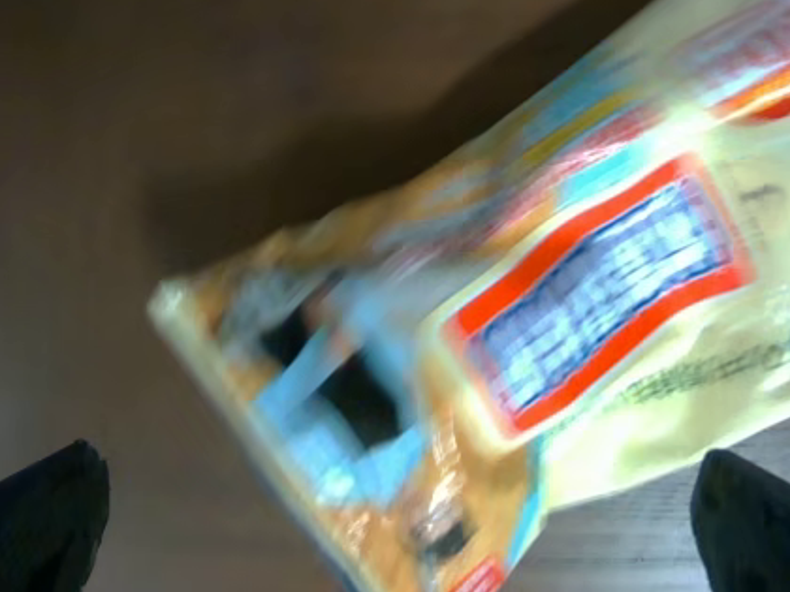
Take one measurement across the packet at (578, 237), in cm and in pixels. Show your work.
True size ≈ 11.1 cm
Opposite edges: (515, 110), (691, 462)
Apparent size = √((691 − 515)² + (462 − 110)²) = 394 px
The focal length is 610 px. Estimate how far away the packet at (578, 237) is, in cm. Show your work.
Depth = focal length × true size ÷ apparent size = 610 × 11.1 ÷ 394 = 17.2 cm
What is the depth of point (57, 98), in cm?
20.0
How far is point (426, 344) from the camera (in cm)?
14.2
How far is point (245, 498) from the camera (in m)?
0.215
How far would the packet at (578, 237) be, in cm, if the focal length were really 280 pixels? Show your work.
Depth = focal length × true size ÷ apparent size = 280 × 11.1 ÷ 394 = 7.9 cm
